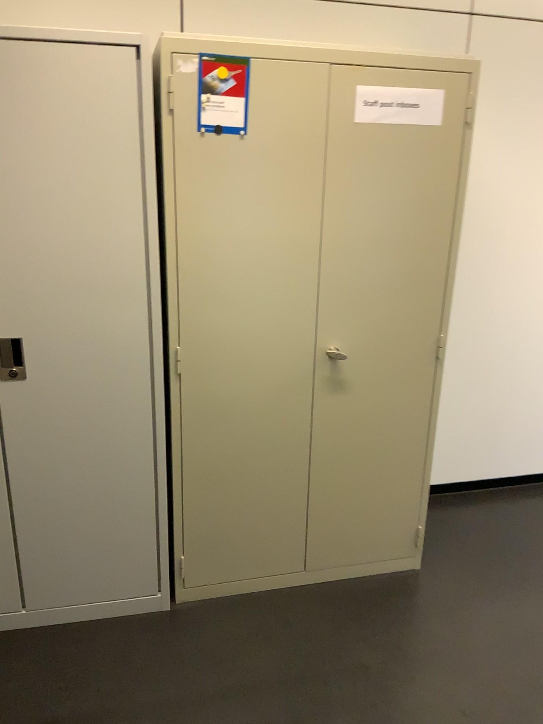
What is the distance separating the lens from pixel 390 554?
7.89ft

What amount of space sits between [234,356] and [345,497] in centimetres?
72

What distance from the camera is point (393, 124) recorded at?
1.88 m

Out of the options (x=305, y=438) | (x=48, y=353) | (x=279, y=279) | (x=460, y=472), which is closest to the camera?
(x=48, y=353)

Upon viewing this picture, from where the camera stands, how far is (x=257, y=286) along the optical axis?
1943 mm

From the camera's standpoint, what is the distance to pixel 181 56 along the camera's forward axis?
1.68 m

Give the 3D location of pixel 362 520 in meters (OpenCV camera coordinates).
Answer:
(0.35, 0.64, 2.33)

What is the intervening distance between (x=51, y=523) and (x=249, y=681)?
2.69 feet

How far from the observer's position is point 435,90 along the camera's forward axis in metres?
1.87

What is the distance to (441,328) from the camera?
2121 mm

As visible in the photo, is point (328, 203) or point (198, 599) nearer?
point (328, 203)

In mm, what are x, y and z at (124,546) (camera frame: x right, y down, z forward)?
(-508, 667, 2098)

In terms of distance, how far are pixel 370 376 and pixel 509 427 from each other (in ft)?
3.97

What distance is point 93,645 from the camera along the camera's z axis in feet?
6.64

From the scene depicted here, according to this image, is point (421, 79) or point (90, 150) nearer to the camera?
point (90, 150)

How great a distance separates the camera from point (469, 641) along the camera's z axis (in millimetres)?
2088

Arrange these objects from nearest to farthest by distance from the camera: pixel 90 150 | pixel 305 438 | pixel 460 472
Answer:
pixel 90 150
pixel 305 438
pixel 460 472

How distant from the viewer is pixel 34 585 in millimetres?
2072

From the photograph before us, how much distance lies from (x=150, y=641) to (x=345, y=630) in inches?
26.6

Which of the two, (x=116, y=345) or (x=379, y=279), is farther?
(x=379, y=279)

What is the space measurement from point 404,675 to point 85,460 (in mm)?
1243

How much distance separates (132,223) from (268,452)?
0.91 m

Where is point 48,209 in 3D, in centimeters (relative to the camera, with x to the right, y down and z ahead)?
(-63, -41, 171)
